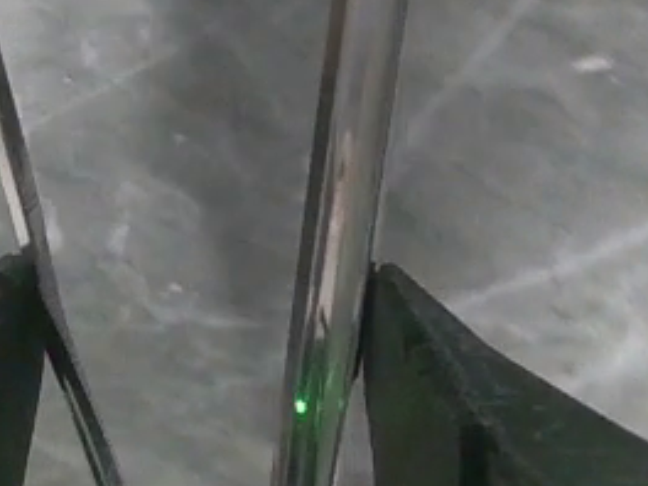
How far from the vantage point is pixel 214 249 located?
0.182m

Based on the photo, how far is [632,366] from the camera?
19.4 centimetres

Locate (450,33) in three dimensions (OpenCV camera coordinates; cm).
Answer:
(1.8, -3.1, 15.6)

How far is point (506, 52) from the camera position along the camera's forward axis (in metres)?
0.158

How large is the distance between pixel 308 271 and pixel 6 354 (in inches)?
2.71

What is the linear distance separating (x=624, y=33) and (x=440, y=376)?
2.99 inches

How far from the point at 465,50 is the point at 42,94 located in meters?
0.066

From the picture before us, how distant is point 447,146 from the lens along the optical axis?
0.168 metres

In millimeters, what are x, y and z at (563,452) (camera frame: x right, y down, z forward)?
(18, 16, 86)

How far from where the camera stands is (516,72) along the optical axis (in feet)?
0.525

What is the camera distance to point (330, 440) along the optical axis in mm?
209

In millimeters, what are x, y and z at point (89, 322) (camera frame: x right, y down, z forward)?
(-43, 14, 193)

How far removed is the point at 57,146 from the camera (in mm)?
170

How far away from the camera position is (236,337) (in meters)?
0.194

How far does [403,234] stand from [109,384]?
6.5 centimetres

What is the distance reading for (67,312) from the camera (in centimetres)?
19.2
